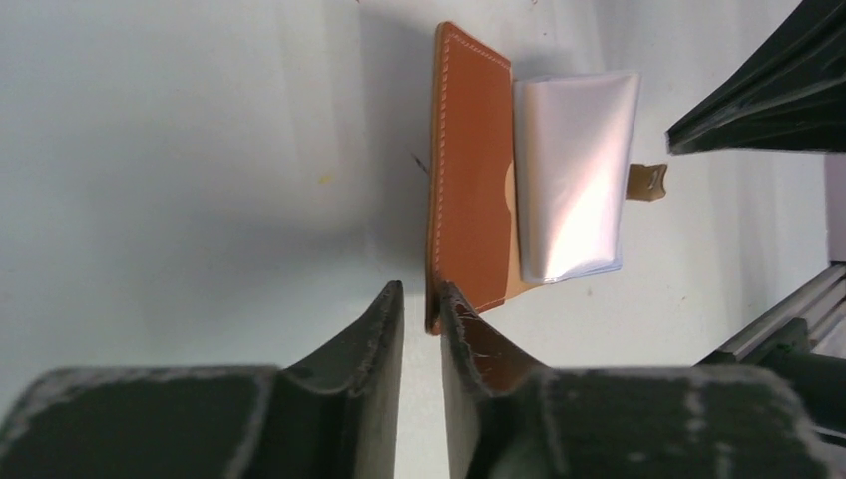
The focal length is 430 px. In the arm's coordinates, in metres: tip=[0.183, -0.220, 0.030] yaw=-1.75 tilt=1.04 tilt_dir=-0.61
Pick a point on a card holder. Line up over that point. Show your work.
Card holder: at (474, 170)
Going straight down, the gripper lands at: (383, 287)
Error right in the image ≈ 0.026 m
Error up in the image ≈ 0.046 m
Image right, in the arm's axes = (cos(yaw), sin(yaw)) = (cos(-1.75), sin(-1.75)) = (-0.178, -0.984)
Image up, in the arm's axes = (-sin(yaw), cos(yaw)) = (0.984, -0.178)
Move = error right × image right + error up × image up = 0.026 × (-0.178, -0.984) + 0.046 × (0.984, -0.178) = (0.041, -0.034) m
New position = tip + move = (0.183, -0.220) + (0.041, -0.034) = (0.224, -0.254) m
Length of the move = √(0.041² + (-0.034)²) = 0.053 m
Lined up already (within 0.02 m)? 0.053 ≥ 0.02, so no
